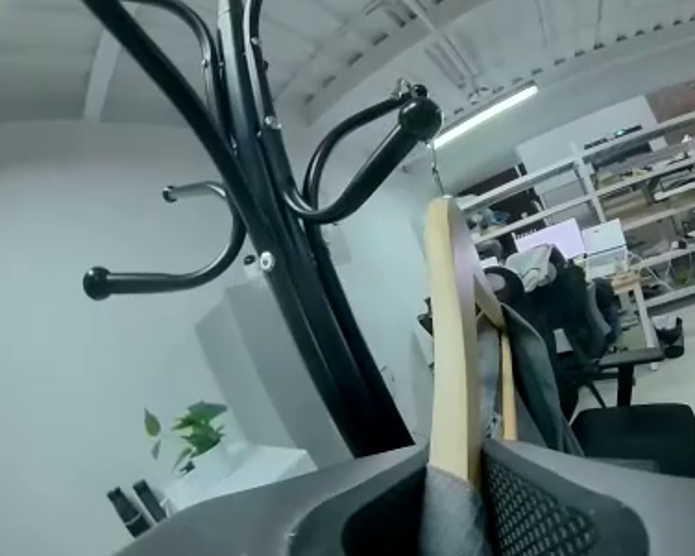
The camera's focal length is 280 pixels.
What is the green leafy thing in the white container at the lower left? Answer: It's a potted plant.
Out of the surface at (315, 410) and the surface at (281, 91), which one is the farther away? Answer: The surface at (281, 91) is the farther one.
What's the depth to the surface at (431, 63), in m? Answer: It's 1.86m away.
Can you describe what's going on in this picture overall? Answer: A black metal stand with curved, ball-tipped hooks rises at a tilt in front of a pale wall, with a wooden hanger hooked on one arm. Behind it on the right is a cluttered workspace with office seating, screens and metal shelves under a long ceiling light. A leafy plant sits at the lower left, and dark gripper parts show along the bottom edge.
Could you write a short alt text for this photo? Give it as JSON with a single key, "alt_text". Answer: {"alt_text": "Tilted view of a black coat stand holding a wooden hanger, with a cluttered office and shelves in the background."}
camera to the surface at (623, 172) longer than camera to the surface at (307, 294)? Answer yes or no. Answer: yes
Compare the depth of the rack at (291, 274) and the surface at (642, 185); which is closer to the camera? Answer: The closer one is the rack at (291, 274).
